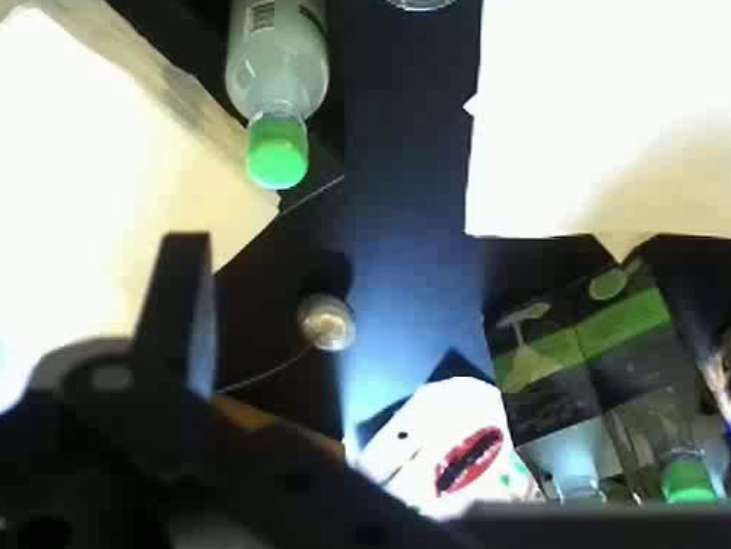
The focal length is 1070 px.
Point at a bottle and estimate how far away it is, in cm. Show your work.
Position in the image: (275, 31)
Opposite edges: (225, 72), (327, 72)
Apparent size = 327 - 225 = 102 px
True size: about 4.6 cm
Distance = focal length * true size / apparent size = 1070 * 4.6 / 102 = 48.3 cm
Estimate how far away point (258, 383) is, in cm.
72.5
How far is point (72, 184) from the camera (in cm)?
52.6
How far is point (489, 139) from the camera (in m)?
0.621
